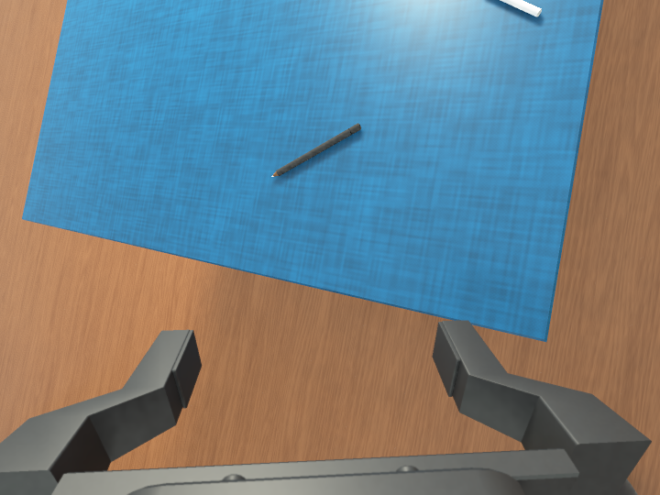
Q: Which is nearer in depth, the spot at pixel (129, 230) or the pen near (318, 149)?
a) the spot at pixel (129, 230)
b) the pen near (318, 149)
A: b
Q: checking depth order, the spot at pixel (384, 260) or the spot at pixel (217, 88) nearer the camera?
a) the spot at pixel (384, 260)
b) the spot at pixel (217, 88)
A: a
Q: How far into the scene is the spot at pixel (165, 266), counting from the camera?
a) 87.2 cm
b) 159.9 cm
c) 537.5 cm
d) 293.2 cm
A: b
